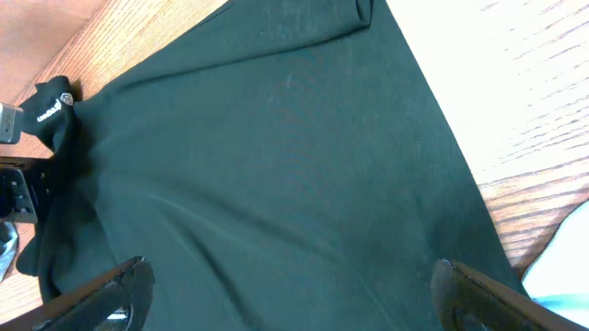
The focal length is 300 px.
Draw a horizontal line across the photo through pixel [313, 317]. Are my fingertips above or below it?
above
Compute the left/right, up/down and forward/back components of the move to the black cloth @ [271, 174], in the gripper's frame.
left by 0.8 in, down by 2.2 in, forward by 7.2 in
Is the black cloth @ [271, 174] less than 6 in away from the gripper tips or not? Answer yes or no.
no
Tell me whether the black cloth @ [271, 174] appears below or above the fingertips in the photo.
above
